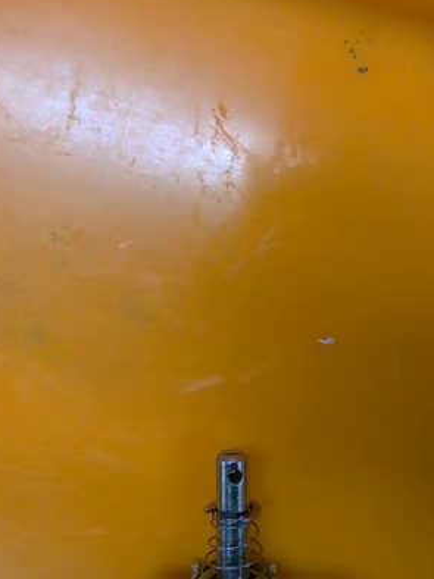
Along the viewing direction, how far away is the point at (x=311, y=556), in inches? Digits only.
4.0
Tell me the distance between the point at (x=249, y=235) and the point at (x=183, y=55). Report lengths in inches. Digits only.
1.3
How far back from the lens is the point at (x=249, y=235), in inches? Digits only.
3.9
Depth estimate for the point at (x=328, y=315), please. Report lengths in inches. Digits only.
3.9
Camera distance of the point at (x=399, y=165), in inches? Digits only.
3.8
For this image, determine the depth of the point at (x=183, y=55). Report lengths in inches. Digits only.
3.9
